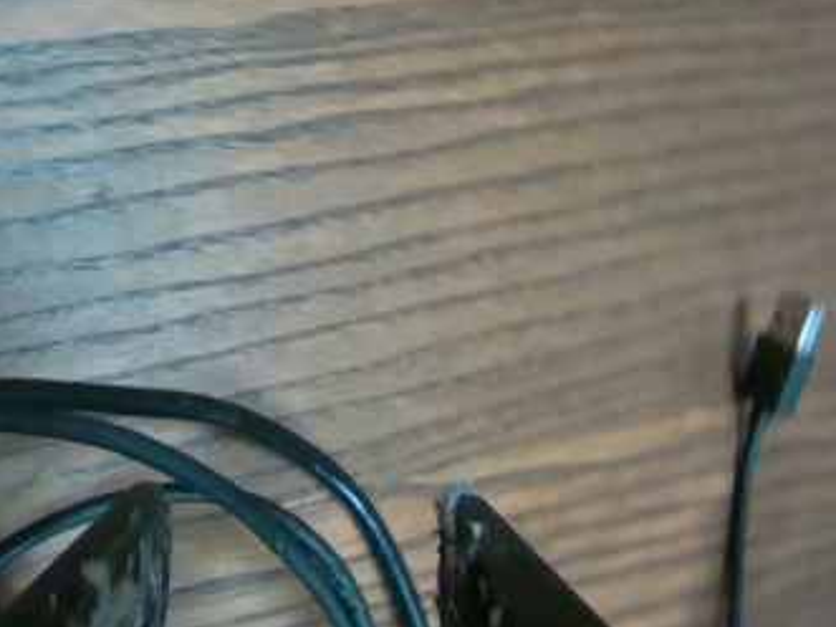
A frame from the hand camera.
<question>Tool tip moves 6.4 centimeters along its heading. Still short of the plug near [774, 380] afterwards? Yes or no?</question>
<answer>yes</answer>
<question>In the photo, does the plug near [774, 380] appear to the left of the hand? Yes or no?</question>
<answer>no</answer>
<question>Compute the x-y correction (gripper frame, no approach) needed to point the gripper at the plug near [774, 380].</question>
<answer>12.0 centimeters right; 5.4 centimeters down</answer>
